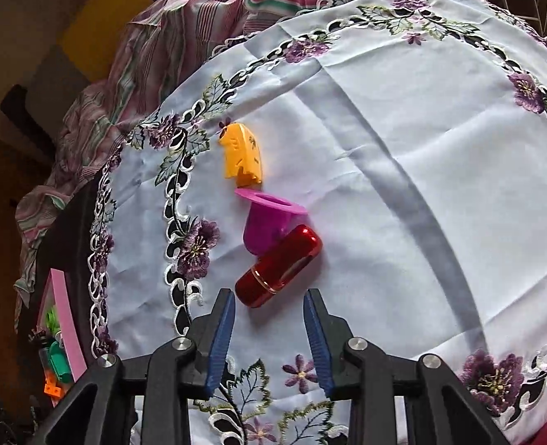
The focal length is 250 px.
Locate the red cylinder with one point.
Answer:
[278,265]

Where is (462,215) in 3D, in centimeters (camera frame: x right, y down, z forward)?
(13.8, -0.6, 14.7)

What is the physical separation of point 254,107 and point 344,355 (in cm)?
27.6

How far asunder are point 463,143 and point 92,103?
0.863 m

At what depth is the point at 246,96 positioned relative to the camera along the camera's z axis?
28.7cm

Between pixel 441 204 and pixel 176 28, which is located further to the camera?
pixel 176 28

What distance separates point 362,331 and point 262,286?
7.8 cm

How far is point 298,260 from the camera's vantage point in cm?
17.4

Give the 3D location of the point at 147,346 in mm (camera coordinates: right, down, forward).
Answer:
(-135, 132, 224)

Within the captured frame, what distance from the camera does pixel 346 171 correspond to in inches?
7.98

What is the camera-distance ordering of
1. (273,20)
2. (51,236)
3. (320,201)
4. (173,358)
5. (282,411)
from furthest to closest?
(51,236) > (273,20) > (320,201) > (282,411) > (173,358)

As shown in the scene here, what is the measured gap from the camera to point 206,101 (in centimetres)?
32.6

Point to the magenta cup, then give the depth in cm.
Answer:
[268, 224], 18.6 cm

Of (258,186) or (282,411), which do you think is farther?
(258,186)

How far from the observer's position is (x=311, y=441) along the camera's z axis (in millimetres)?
131

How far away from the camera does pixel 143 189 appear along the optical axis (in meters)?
0.317

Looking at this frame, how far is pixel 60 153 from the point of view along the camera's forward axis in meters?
0.689

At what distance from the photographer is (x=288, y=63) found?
0.281 meters

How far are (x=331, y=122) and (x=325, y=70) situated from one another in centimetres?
8.4
